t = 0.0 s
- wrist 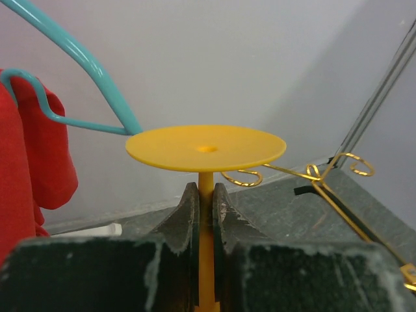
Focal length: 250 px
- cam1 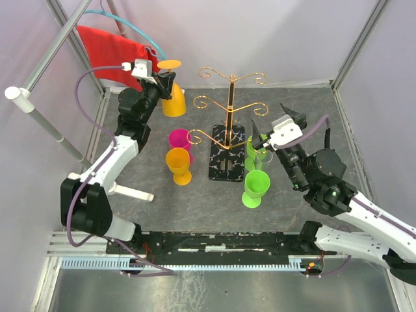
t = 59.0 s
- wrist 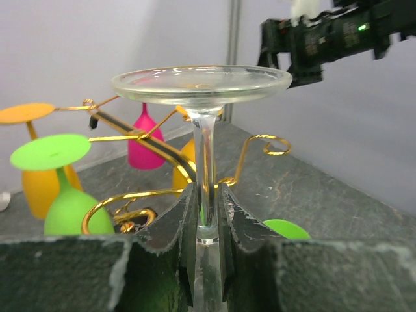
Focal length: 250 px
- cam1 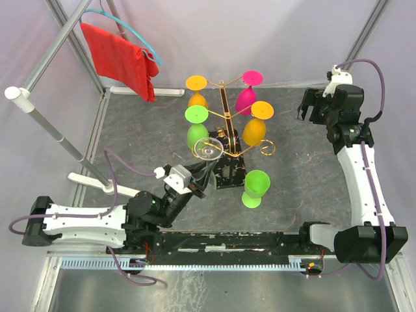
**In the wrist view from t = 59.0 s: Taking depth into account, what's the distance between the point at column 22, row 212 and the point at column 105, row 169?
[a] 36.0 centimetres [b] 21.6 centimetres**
[b]

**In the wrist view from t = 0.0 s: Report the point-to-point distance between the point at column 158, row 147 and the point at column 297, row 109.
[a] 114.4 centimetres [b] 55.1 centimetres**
[b]

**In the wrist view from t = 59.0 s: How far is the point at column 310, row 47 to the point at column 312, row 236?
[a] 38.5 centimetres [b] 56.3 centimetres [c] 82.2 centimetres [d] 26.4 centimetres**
[a]

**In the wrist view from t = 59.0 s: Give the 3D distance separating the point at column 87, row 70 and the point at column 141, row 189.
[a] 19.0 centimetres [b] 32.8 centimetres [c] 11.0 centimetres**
[b]

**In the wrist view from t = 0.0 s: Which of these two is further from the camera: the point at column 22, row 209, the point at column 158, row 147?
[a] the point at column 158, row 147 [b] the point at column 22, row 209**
[b]

